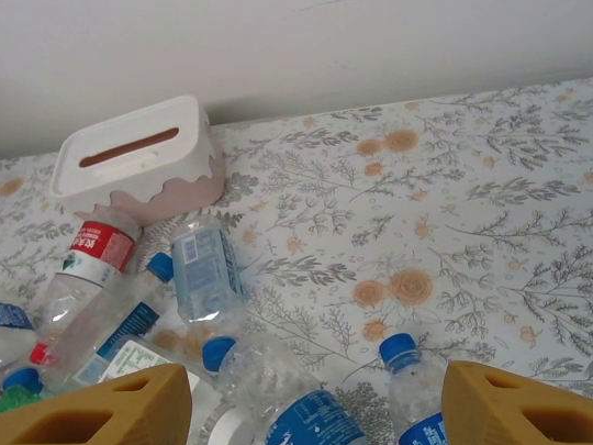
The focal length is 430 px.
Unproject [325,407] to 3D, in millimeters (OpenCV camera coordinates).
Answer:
(21, 134, 311)

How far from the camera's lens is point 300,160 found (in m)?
0.556

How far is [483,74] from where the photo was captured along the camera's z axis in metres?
0.573

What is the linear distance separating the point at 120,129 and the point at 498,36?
491 millimetres

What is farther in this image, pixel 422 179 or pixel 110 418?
pixel 422 179

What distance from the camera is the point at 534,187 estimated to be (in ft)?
1.429

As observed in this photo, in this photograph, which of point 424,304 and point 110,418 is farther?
point 424,304

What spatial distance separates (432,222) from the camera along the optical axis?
0.446 meters

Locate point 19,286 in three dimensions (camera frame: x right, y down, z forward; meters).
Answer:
(-0.353, 0.081, 0.561)

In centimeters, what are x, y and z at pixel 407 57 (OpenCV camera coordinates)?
(14.8, -21.9, 57.0)

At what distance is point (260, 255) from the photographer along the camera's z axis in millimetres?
482

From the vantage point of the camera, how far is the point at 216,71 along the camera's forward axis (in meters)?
0.625

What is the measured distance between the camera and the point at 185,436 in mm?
93

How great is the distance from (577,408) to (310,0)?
55.1cm

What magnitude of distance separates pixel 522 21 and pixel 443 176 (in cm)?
22.6

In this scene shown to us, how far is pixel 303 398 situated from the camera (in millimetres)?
315

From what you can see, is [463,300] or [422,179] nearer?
[463,300]

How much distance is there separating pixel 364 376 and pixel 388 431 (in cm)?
4.8

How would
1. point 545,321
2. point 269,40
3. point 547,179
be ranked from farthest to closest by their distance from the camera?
1. point 269,40
2. point 547,179
3. point 545,321

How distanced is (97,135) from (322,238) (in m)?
0.323

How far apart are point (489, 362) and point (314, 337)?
0.502ft

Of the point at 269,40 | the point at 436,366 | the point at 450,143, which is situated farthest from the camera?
the point at 269,40

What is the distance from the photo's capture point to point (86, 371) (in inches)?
15.84
